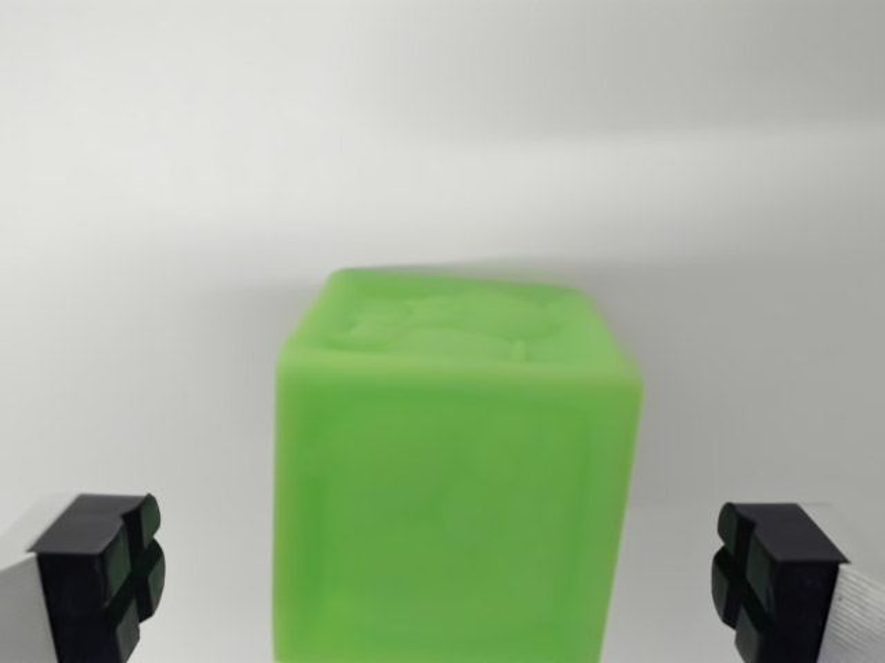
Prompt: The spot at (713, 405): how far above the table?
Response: 0.0 centimeters

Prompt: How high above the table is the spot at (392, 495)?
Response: 5.2 centimeters

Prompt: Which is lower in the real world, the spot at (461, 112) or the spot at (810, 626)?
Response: the spot at (461, 112)

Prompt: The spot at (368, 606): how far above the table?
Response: 5.2 centimeters

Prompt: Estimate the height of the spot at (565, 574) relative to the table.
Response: 5.2 centimeters

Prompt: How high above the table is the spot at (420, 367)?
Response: 5.0 centimeters

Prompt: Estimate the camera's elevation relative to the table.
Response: 13.8 centimeters

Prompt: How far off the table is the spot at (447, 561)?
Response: 5.2 centimeters

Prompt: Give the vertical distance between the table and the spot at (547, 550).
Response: 5.2 centimeters

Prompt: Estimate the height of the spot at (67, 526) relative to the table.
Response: 5.6 centimeters

